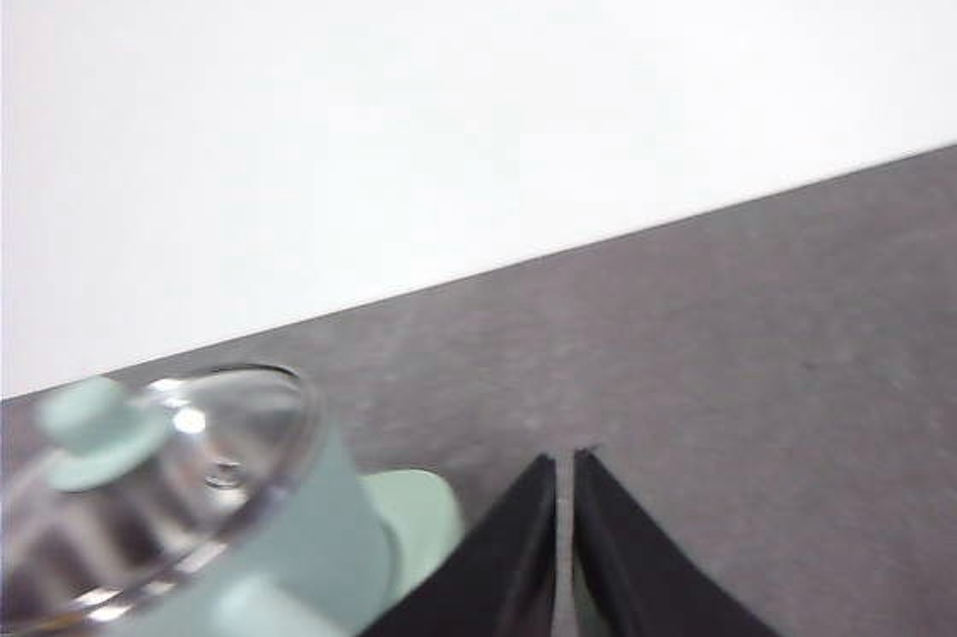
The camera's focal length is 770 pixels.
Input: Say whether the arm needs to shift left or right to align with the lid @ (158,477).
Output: Easy: left.
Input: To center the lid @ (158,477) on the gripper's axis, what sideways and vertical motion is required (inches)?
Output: It's 6.2 in left and 4.1 in down.
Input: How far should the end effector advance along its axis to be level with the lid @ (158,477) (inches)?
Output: The lid @ (158,477) is 6.0 in ahead.
